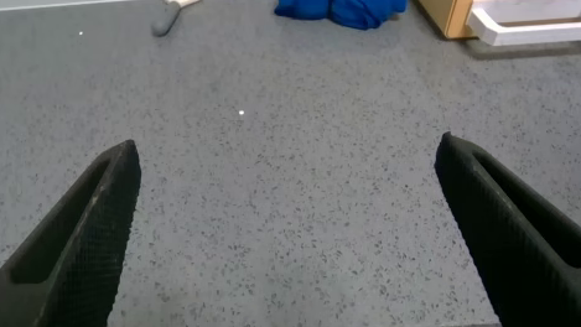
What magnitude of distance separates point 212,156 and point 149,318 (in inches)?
6.26

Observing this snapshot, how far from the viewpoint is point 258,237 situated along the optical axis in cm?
31.0

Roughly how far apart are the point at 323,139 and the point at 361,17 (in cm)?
23.4

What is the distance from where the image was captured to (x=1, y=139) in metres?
0.392

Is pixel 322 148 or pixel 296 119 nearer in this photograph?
pixel 322 148

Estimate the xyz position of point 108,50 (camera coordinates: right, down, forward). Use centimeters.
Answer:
(-24.5, -15.3, 51.9)

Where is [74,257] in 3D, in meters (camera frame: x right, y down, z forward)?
(-0.041, 0.018, 0.073)

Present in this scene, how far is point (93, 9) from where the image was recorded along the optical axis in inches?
24.12

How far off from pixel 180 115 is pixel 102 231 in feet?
1.138

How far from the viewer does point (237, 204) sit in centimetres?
33.3

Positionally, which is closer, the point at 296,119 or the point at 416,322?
the point at 416,322

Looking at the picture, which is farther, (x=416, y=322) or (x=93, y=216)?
(x=416, y=322)

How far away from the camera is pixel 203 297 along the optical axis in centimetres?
27.4

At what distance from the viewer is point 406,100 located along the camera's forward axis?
435 mm

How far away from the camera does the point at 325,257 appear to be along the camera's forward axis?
0.299 m

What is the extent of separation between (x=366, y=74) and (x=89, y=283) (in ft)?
1.414

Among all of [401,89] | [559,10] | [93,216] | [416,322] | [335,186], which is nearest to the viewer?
[93,216]

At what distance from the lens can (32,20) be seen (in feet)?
1.927

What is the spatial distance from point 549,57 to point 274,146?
352mm

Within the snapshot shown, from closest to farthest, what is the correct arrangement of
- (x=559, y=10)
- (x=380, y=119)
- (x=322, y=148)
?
(x=322, y=148) < (x=380, y=119) < (x=559, y=10)

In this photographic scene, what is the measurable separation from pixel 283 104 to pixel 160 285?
9.04 inches

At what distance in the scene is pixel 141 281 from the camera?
11.06 inches

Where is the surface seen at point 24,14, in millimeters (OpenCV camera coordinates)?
(-426, -239, 603)
